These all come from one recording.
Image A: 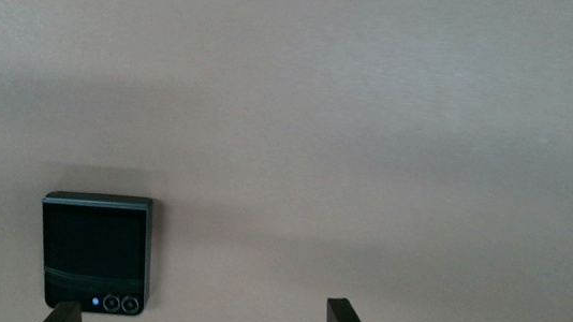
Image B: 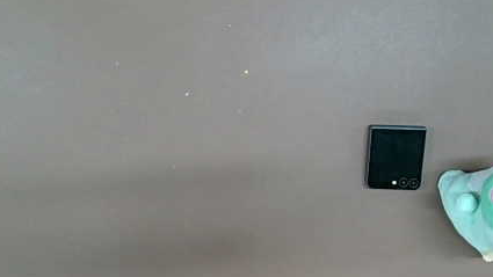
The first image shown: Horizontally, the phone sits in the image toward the left.
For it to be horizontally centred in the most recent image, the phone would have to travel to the left.
